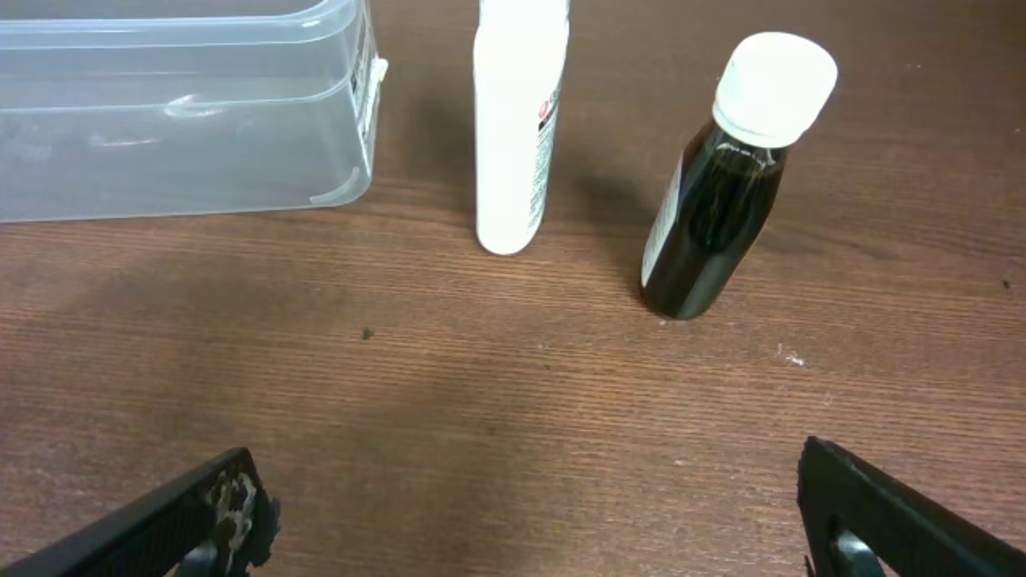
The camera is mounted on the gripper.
distance from camera to the white cap at (778, 80)? A rough figure will do. Write numbers in words.
fifteen centimetres

open gripper how much for the white cap at (778, 80)? A rough figure will do. Write numbers in words.
three centimetres

how far away is the white bottle at (536, 63) from the white cap at (778, 80)
A rough figure will do. Write numbers in words.
seven centimetres

Compute the depth of the white bottle at (536, 63) in camera coordinates. A rough figure will do. Write numbers in words.
seventeen centimetres

